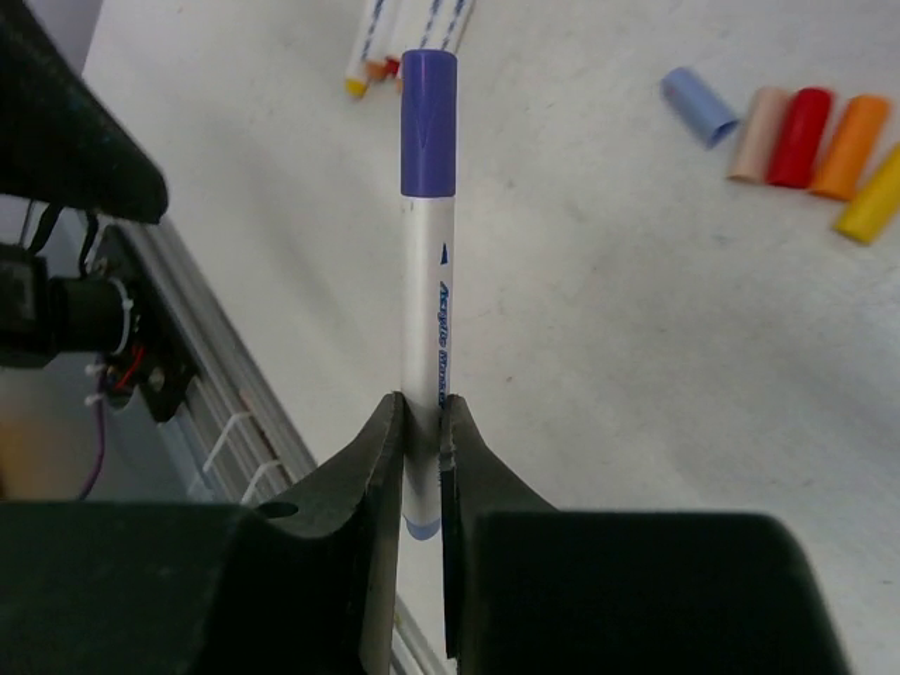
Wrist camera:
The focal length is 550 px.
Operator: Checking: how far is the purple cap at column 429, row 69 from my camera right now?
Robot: 11 cm
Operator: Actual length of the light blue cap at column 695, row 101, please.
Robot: 3 cm
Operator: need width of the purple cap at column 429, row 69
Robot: 1 cm
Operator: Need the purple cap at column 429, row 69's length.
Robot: 3 cm
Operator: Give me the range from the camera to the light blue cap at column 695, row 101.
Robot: 20 cm
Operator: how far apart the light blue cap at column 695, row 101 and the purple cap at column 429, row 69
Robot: 13 cm
